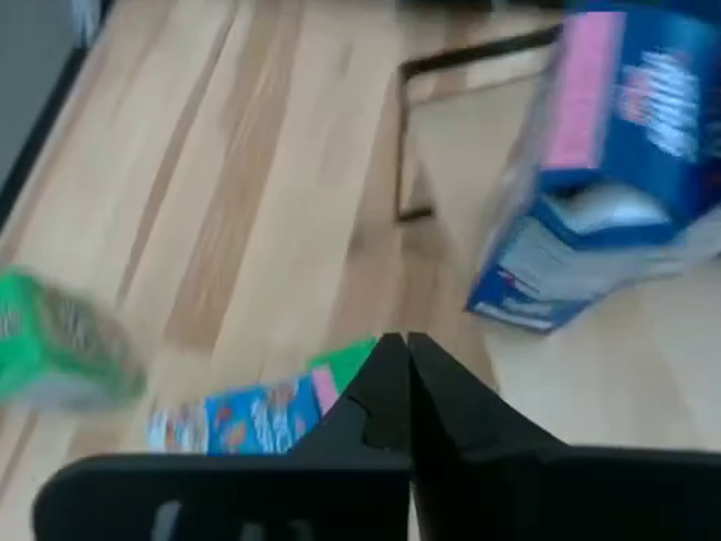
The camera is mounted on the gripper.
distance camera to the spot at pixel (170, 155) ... 45.5 centimetres
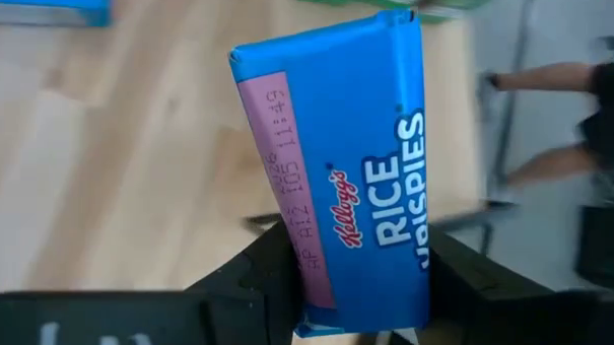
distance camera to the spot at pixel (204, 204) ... 34.9 centimetres
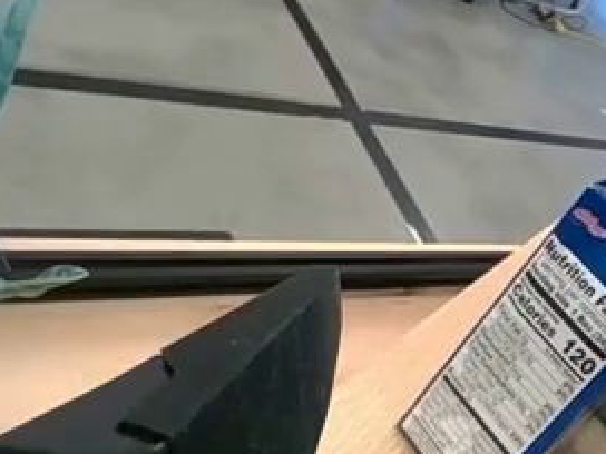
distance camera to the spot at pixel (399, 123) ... 193.7 centimetres
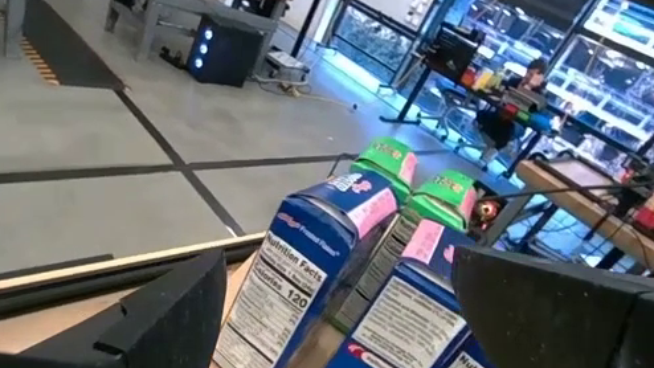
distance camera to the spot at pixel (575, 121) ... 326.7 centimetres
